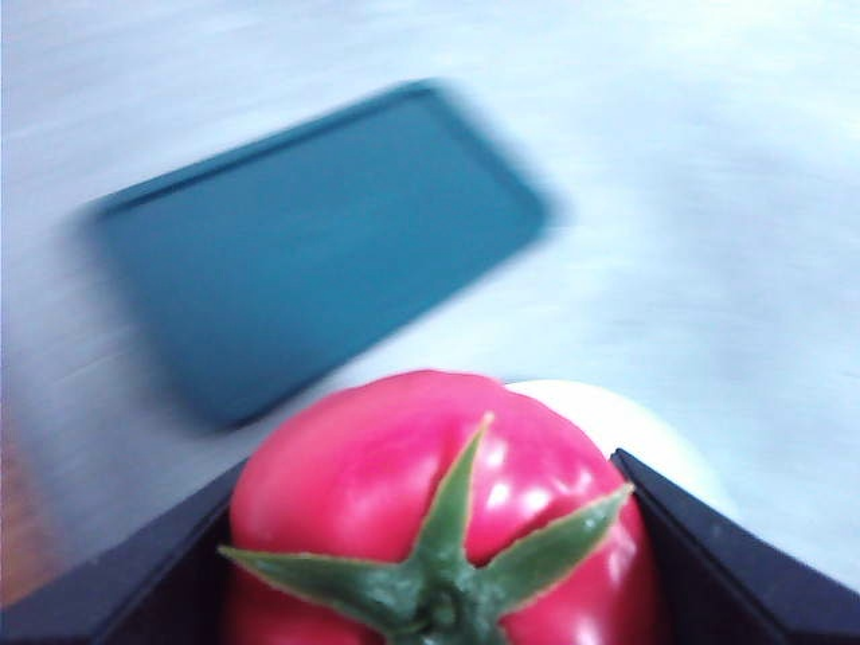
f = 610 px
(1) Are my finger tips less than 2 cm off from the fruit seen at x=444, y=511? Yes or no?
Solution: no
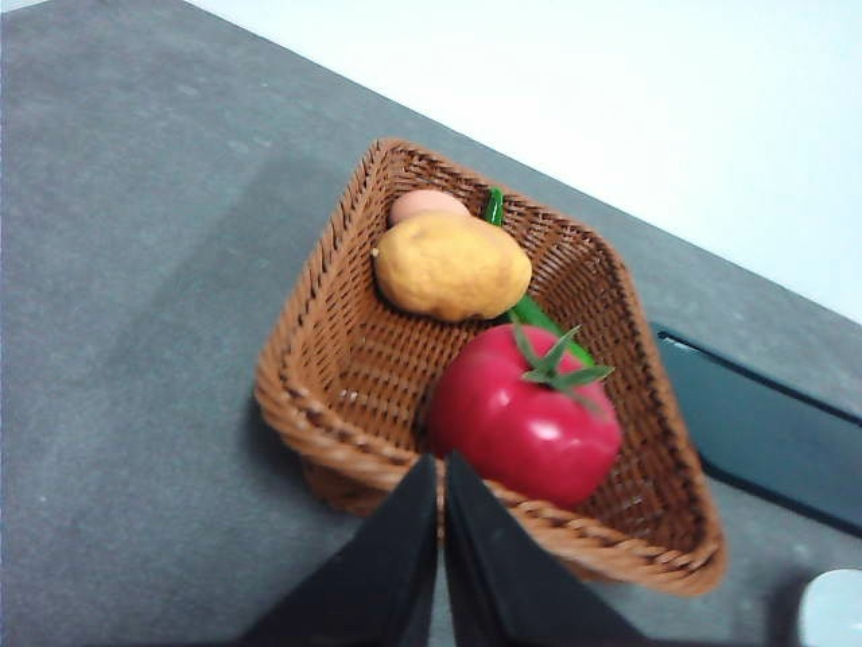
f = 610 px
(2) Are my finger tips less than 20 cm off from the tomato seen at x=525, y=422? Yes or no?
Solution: yes
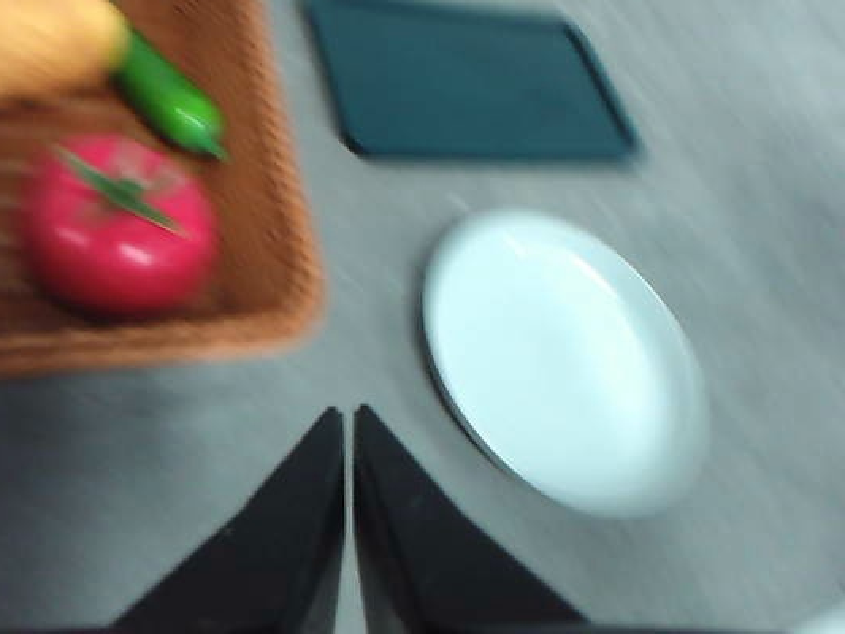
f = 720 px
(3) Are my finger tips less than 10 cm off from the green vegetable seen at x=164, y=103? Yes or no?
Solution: no
